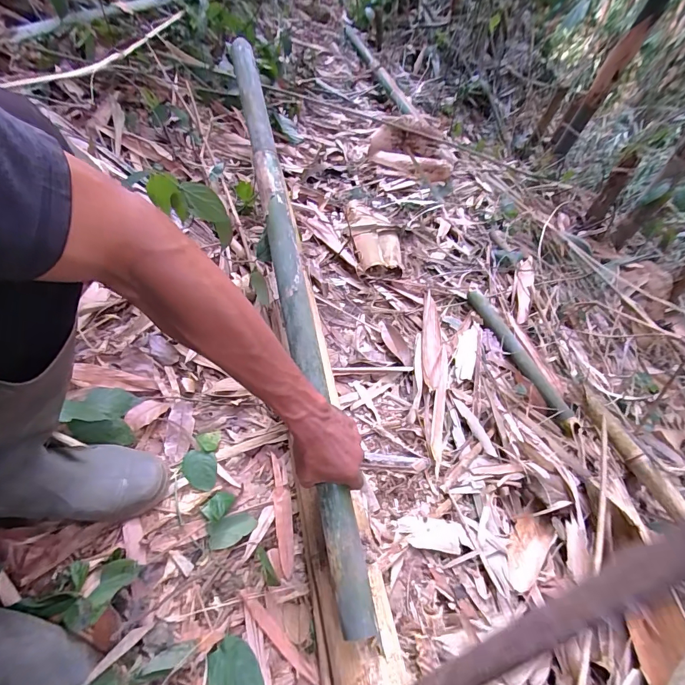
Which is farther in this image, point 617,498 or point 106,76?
point 106,76

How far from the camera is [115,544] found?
0.491 m

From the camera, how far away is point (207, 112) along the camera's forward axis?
1.164m

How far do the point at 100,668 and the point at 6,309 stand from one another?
37.7 centimetres

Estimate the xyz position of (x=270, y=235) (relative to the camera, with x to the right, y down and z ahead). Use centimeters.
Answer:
(-10.6, -15.9, 57.2)

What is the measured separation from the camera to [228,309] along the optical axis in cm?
30.6

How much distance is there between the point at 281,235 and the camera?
56.0 cm

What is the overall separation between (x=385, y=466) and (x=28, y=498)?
46.9 centimetres

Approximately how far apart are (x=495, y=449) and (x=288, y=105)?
1.361 metres

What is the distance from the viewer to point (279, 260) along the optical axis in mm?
550

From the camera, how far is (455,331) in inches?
34.90

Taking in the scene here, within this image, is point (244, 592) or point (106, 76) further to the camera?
point (106, 76)

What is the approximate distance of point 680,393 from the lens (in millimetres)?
1380

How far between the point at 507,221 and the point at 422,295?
1.635 ft

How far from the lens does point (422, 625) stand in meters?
0.500

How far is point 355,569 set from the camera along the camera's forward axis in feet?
1.367

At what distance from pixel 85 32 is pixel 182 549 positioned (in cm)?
135.1

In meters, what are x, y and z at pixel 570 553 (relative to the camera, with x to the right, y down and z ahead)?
(0.354, 0.328, 0.600)

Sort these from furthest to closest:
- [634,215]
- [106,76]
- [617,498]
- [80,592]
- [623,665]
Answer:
[634,215] > [106,76] > [617,498] > [623,665] > [80,592]

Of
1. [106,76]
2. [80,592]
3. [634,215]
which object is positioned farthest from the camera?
[634,215]

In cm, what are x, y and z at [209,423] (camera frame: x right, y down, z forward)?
(-20.9, 12.7, 60.5)

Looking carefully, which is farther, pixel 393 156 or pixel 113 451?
pixel 393 156

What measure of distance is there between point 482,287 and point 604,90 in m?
1.081
